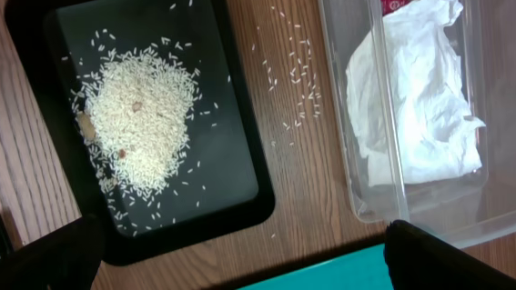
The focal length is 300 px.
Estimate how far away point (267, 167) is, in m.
0.344
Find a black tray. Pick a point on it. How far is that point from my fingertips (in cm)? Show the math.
Where the fingertips would meet: pixel (242, 232), depth ≈ 9.5 cm
Black tray: pixel (118, 0), depth ≈ 29.1 cm
Ahead = object depth − fingertip depth = 29.1 − 9.5 = 19.6 cm
Right of the fingertips ≈ -12.5 cm
Down from the fingertips ≈ -16.0 cm
Total distance = √(ahead² + right² + down²) = √(19.6² + (-12.5)² + (-16.0)²) = 28.2 cm
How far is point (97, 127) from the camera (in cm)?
30.5
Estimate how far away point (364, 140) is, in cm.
34.3
